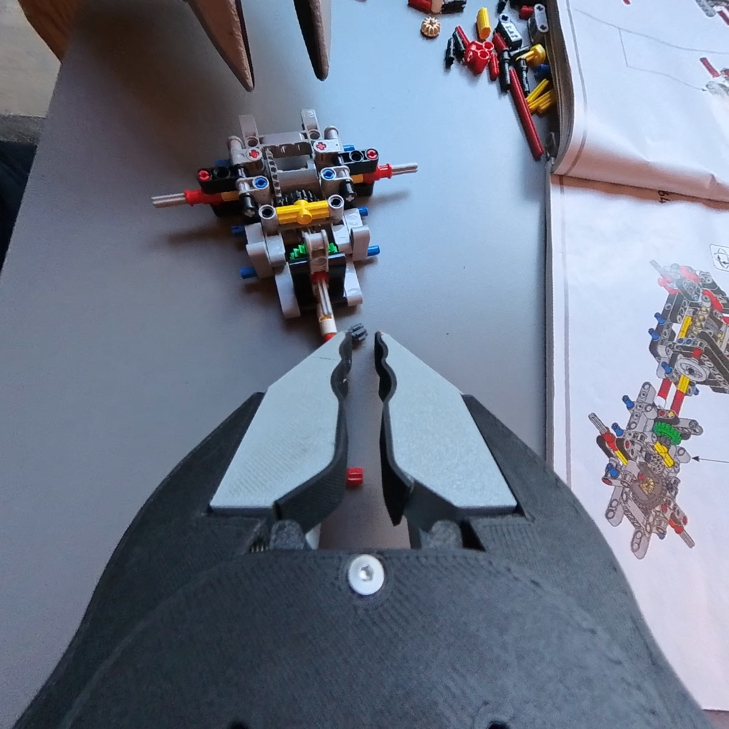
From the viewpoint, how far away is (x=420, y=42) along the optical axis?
0.201 m

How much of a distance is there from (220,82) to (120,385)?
18.7 centimetres

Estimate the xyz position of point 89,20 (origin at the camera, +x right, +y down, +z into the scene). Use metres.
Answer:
(-0.167, -0.209, 0.186)

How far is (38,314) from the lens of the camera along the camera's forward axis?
150 millimetres

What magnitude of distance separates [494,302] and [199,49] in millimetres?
235

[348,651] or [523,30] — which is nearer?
[348,651]

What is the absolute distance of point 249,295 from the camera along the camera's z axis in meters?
0.159

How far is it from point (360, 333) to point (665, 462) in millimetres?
165

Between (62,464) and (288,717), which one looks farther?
(62,464)

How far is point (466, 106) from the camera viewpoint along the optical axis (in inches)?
7.61

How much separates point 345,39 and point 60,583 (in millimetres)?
330

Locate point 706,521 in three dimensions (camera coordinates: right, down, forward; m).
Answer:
(0.165, 0.076, 0.148)

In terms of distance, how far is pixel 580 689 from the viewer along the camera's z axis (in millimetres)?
39

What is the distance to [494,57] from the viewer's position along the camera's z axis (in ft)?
0.644

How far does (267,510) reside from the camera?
63mm

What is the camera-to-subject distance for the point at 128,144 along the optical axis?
172 mm

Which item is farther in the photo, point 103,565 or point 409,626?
point 103,565
